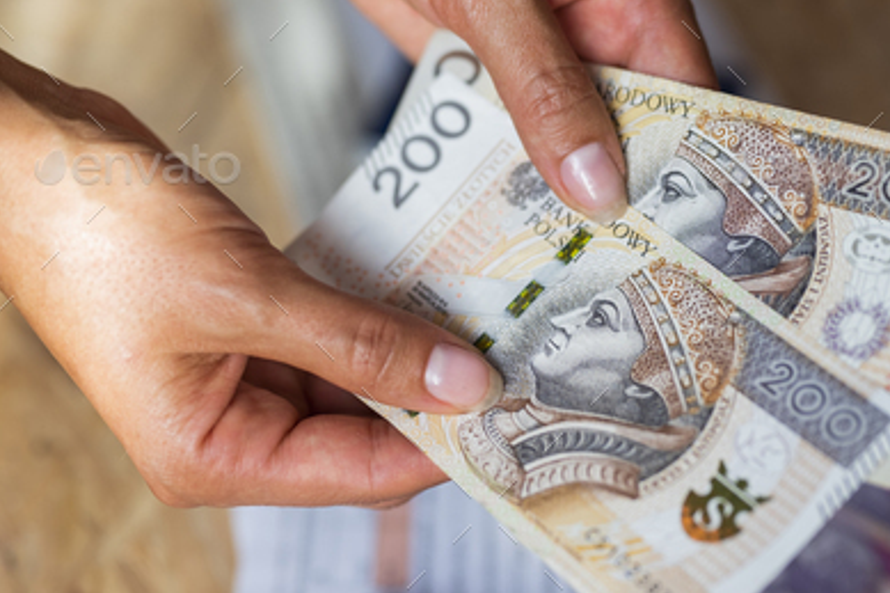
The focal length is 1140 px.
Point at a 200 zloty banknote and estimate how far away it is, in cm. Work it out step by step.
Pixel: (605, 376)
Edge pixels: (371, 156), (792, 555)
Size in pixels = √((792 − 371)² + (555 − 156)²) = 580 px
Real size ≈ 12.6 cm
Distance = focal length × real size / size in pixels = 1140 × 12.6 / 580 = 24.8 cm
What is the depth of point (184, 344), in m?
0.224
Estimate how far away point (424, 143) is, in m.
0.269
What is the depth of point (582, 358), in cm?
25.0
